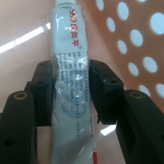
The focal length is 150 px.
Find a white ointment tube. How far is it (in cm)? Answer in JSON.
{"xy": [70, 52], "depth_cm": 9.5}
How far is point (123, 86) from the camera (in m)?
0.077
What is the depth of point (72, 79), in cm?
9.5
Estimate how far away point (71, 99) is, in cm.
9.5
